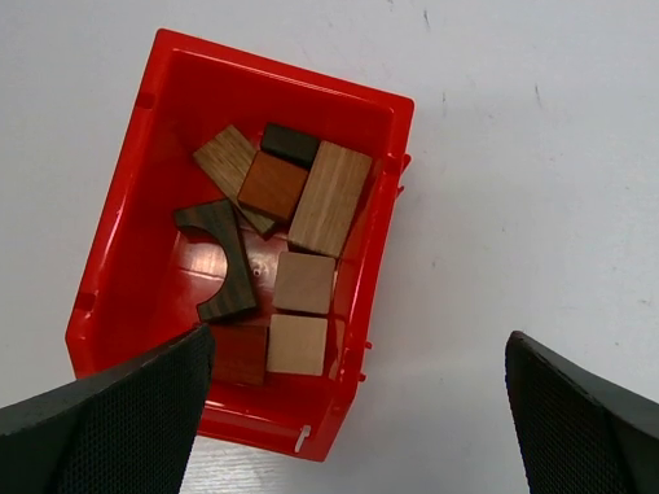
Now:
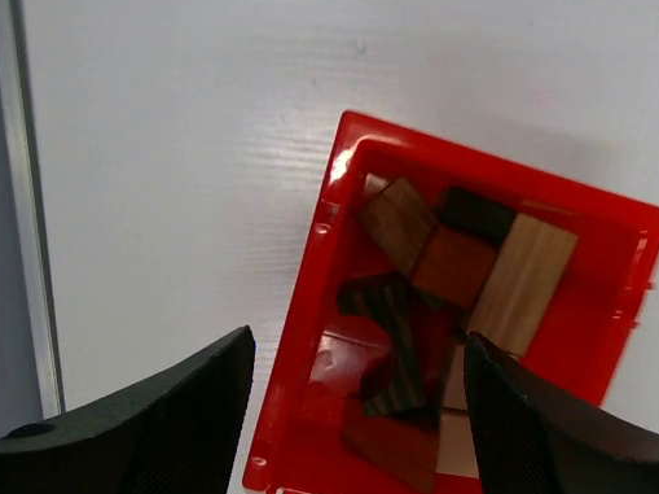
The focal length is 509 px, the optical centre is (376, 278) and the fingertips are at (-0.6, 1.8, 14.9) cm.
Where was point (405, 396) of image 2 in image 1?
[237, 299]
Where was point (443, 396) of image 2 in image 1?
[272, 296]
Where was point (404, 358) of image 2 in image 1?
[235, 266]
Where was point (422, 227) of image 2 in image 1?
[247, 160]
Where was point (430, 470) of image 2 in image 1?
[261, 365]
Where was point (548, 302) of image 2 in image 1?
[354, 210]
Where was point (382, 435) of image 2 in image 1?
[219, 341]
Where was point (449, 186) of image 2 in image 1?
[265, 123]
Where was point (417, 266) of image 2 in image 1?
[242, 187]
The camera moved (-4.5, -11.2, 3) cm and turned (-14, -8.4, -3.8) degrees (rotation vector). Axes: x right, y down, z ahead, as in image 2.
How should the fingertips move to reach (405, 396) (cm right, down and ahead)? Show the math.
Same point in image 1: (237, 299)
Lens distortion: small
With the camera's turn undone = (237, 299) rotated by (14, 8.4, 3.8) degrees = (316, 167)
Parallax in y = 167 - 396 = -229 px
Pixels from centre = 167 - 278 = -111 px
Depth = (focal length * move down - pixels from centre * move ahead) / parallax = (509 * (-11.2) - (-111) * 3) / (-229) = (-5700.8 - (-333)) / (-229) = -5367.8 / (-229) = 23.4 cm
Right of the camera = (x - centre x) * depth / focal length = (405 - 376) * 23.4 / 509 = 1.3 cm
Down from the camera = (y - centre y) * depth / focal length = (396 - 278) * 23.4 / 509 = 5.4 cm
Offset = (right, down, depth) - fingertips = (1.3, 5.4, 23.4) - (-0.6, 1.8, 14.9) = (1.9, 3.6, 8.5) cm
Is that point where the fingertips would close? no
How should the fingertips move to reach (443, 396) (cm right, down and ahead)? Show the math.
Same point in image 1: (272, 296)
Lens distortion: small
With the camera's turn undone = (272, 296) rotated by (14, 8.4, 3.8) degrees = (350, 166)
Parallax in y = 166 - 396 = -230 px
Pixels from centre = 166 - 278 = -112 px
Depth = (focal length * move down - pixels from centre * move ahead) / parallax = (509 * (-11.2) - (-112) * 3) / (-230) = (-5700.8 - (-336)) / (-230) = -5364.8 / (-230) = 23.3 cm
Right of the camera = (x - centre x) * depth / focal length = (443 - 376) * 23.3 / 509 = 3.1 cm
Down from the camera = (y - centre y) * depth / focal length = (396 - 278) * 23.3 / 509 = 5.4 cm
Offset = (right, down, depth) - fingertips = (3.1, 5.4, 23.3) - (-0.6, 1.8, 14.9) = (3.7, 3.6, 8.4) cm
Is that point where the fingertips would close? no
